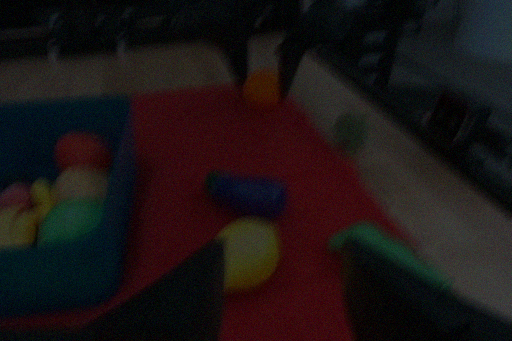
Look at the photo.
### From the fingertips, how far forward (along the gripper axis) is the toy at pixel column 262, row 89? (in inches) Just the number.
14.4

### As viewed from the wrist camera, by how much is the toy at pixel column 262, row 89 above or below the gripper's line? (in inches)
0.7 up

